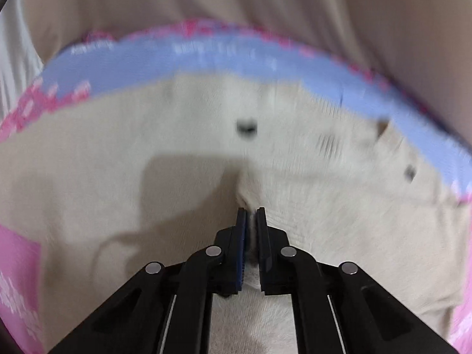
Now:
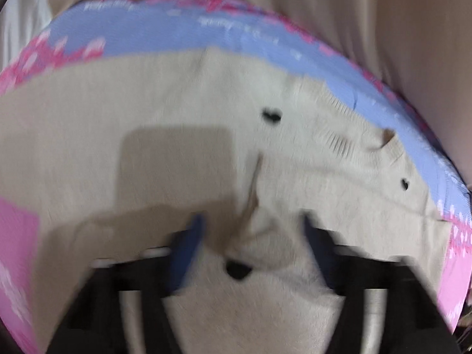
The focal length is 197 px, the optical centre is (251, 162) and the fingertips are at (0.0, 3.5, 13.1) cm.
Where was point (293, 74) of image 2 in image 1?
[266, 82]
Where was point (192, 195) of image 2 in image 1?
[172, 217]
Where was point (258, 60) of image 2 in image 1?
[228, 76]
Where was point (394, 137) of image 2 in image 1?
[387, 127]
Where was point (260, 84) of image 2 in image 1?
[232, 98]
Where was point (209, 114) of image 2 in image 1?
[183, 137]
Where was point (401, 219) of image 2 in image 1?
[411, 213]
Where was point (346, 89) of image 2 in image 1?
[330, 86]
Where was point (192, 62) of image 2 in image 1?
[164, 90]
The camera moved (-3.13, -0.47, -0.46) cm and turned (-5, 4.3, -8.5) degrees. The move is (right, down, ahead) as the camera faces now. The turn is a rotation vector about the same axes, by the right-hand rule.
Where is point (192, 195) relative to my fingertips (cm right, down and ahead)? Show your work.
In image 1: (172, 217)
Lens distortion: too large to triangulate
Depth ~ 13.7 cm
Right of the camera ~ -4.3 cm
Down from the camera ~ 2.4 cm
Offset = (right, down, depth) - fingertips = (-4.3, 2.4, 13.7) - (0.0, 3.5, 13.1) = (-4.3, -1.1, 0.6) cm
Would the fingertips close on that exact spot? maybe
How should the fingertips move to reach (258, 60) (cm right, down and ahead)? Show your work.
In image 1: (228, 76)
Lens distortion: too large to triangulate
Depth ~ 19.3 cm
Right of the camera ~ 0.7 cm
Down from the camera ~ -11.0 cm
Offset = (right, down, depth) - fingertips = (0.7, -11.0, 19.3) - (0.0, 3.5, 13.1) = (0.7, -14.5, 6.2) cm
Would the fingertips close on that exact spot? no
